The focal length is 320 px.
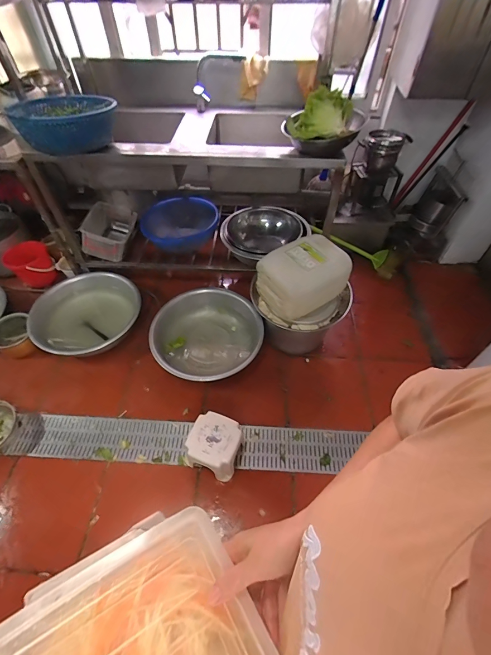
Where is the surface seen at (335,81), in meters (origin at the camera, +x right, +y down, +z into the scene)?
(0.438, -1.196, 1.543)

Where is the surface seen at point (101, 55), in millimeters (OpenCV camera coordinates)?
(-761, -1441, 1681)

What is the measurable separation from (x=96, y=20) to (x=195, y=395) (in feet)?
6.218

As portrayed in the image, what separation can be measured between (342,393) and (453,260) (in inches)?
48.18

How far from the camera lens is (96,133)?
4.443ft

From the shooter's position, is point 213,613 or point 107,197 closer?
point 213,613

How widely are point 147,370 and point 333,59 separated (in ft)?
5.529

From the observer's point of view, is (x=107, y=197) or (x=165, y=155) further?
(x=107, y=197)

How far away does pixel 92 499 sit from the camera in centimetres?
130.5

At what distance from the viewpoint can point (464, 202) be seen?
176.9cm

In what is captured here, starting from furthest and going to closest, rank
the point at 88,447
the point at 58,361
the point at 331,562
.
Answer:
the point at 58,361 > the point at 88,447 > the point at 331,562

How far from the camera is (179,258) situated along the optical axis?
2125 millimetres

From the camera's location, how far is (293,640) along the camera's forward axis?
1.055ft

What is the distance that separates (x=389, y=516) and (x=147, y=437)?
1.418 meters

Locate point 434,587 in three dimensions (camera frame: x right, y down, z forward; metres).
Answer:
(0.110, 0.152, 0.185)

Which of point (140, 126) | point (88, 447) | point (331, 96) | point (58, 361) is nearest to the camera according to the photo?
point (331, 96)

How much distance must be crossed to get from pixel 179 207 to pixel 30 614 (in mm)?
1954

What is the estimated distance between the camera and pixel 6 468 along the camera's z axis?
1.369m

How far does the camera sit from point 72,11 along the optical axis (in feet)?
4.874

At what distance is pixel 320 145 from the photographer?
1.311 m

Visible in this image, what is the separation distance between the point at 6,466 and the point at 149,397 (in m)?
0.642

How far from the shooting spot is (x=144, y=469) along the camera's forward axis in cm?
138.3
